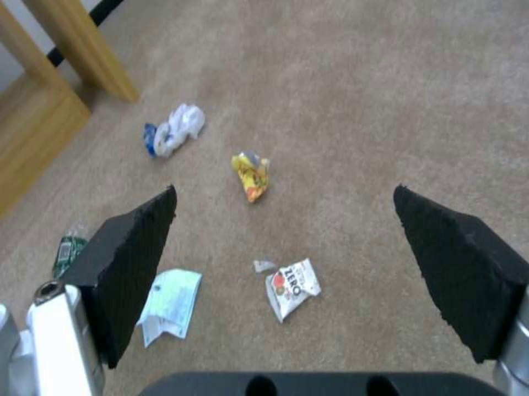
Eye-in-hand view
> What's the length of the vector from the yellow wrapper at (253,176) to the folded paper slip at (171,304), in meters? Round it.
0.22 m
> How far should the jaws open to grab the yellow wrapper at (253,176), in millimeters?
60 mm
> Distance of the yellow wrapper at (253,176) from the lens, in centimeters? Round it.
52 cm
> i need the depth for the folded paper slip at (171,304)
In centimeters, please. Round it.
45 cm
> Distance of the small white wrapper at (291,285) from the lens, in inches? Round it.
16 in
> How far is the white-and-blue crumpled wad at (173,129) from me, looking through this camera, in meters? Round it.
0.63 m
